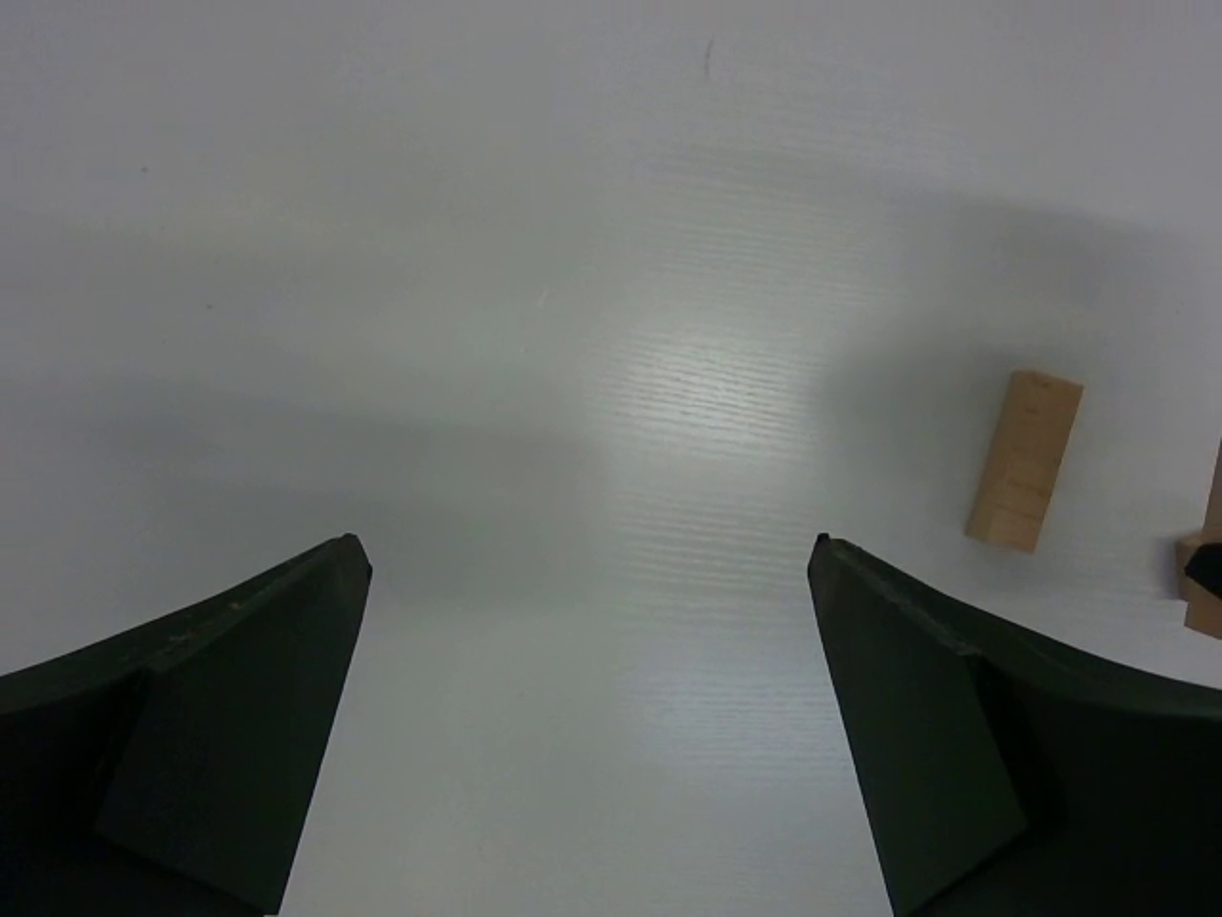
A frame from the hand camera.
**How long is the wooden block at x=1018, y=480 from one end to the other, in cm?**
7

